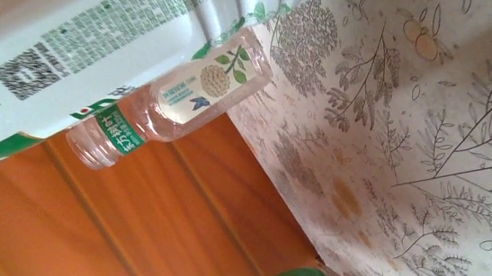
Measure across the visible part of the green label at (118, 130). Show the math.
Physical size ≈ 1.8 cm
Endpoints: (109, 138), (128, 123)
Size in pixels = √((128 − 109)² + (138 − 123)²) = 24 px
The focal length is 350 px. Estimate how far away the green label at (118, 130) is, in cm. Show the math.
Distance from the camera = focal length × physical size / size in pixels = 350 × 1.8 / 24 = 26.2 cm
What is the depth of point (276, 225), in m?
0.732
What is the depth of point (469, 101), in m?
0.115
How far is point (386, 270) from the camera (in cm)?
32.7
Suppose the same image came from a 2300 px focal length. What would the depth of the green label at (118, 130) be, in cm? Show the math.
Distance from the camera = focal length × physical size / size in pixels = 2300 × 1.8 / 24 = 172.5 cm
